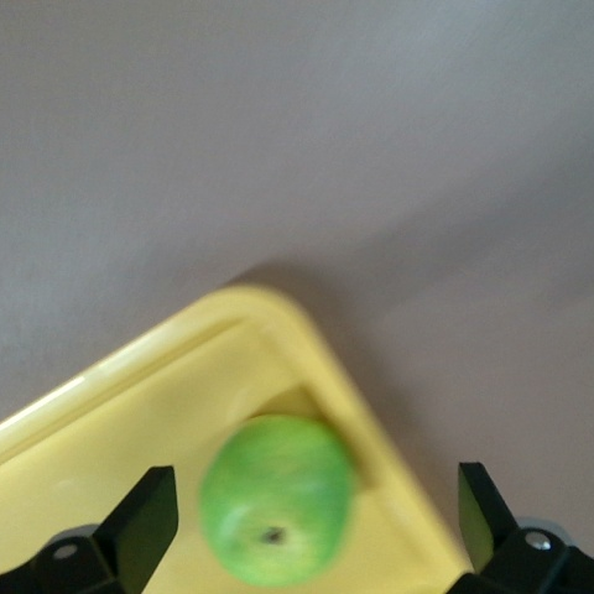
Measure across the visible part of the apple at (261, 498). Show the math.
True size: about 7.5 cm
Opposite edges: (201, 488), (350, 513)
Size in pixels = sqrt((350 - 201)^2 + (513 - 488)^2) = 151 px
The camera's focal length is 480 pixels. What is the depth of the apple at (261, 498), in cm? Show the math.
Depth = focal length * true size / size in pixels = 480 * 7.5 / 151 = 23.8 cm
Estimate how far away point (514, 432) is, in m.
0.275
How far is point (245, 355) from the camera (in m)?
0.242
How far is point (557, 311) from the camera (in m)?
0.255
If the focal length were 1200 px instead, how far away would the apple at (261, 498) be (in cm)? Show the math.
Depth = focal length * true size / size in pixels = 1200 * 7.5 / 151 = 59.6 cm
